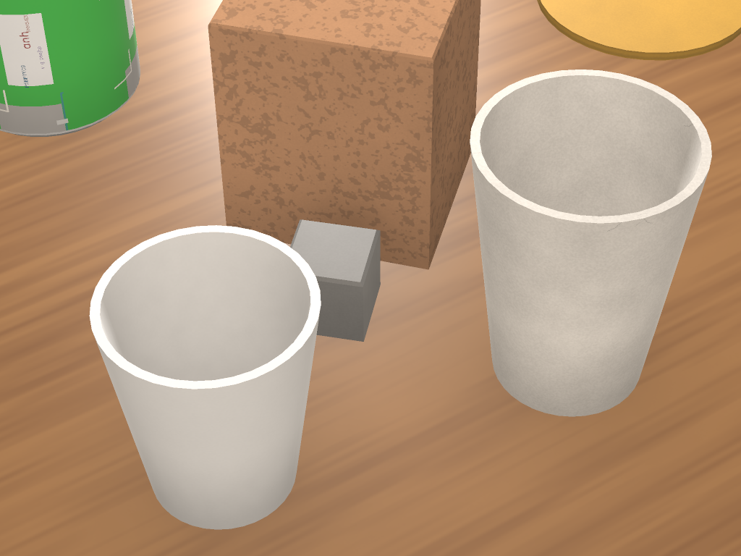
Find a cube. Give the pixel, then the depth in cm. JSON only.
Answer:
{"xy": [341, 274], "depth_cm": 56.0}

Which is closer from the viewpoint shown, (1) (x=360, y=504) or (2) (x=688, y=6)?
(1) (x=360, y=504)

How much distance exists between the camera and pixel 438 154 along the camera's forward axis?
578 millimetres

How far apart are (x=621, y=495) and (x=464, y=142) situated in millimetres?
163

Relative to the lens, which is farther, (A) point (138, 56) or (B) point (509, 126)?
(A) point (138, 56)

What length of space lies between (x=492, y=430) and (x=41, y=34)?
0.229m

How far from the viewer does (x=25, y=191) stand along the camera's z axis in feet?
2.086

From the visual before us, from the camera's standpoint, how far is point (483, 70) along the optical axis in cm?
68.8

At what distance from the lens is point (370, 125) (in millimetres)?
562

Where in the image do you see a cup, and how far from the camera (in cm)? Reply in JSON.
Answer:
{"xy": [206, 334], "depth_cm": 52.7}

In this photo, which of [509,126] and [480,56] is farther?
[480,56]

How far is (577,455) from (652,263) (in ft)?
0.252

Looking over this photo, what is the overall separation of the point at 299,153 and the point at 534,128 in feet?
0.295

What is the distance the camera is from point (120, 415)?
0.554 m

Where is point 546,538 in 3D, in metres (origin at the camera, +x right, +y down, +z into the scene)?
(0.055, 0.081, 0.516)

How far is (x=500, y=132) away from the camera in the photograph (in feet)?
1.720

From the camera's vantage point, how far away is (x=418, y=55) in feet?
1.764

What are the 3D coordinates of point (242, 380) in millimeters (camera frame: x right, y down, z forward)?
(-36, 29, 461)

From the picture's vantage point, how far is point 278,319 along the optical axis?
0.514 m
